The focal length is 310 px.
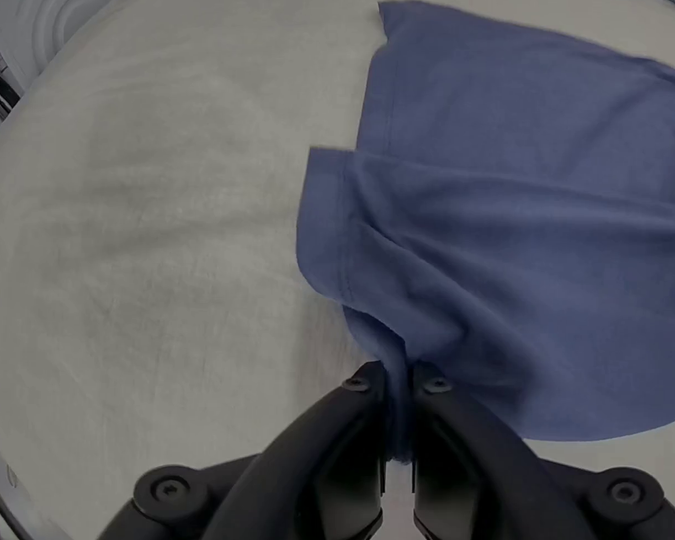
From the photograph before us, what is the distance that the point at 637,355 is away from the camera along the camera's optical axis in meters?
0.12

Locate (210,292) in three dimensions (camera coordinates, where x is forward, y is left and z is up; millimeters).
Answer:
(153, 65, -13)

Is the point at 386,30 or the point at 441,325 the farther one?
the point at 386,30

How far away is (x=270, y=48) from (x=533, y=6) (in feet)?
1.03

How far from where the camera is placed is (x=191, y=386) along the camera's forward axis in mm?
138

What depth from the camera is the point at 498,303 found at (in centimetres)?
14.3

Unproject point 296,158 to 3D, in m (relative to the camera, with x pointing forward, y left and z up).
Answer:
(0.175, 0.026, 0.064)

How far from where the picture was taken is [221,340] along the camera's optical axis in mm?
144

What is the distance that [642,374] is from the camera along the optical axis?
113 mm

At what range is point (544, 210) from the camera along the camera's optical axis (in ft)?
0.49

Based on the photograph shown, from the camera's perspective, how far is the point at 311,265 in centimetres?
15.5

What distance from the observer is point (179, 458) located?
126 millimetres

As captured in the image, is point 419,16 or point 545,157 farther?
point 419,16

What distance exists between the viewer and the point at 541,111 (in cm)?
16.1

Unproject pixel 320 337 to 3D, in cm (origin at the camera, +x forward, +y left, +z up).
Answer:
(13.8, 0.8, -3.0)

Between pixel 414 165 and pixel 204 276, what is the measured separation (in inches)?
5.29

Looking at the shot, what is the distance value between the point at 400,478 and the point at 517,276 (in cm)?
11.4

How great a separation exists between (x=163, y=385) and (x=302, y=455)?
103mm

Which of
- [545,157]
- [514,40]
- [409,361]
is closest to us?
[409,361]

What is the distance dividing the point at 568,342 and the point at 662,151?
179 millimetres

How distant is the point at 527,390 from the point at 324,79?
235 millimetres

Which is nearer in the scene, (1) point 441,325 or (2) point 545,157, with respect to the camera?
(1) point 441,325

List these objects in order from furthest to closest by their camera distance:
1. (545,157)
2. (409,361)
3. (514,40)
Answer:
(514,40), (545,157), (409,361)
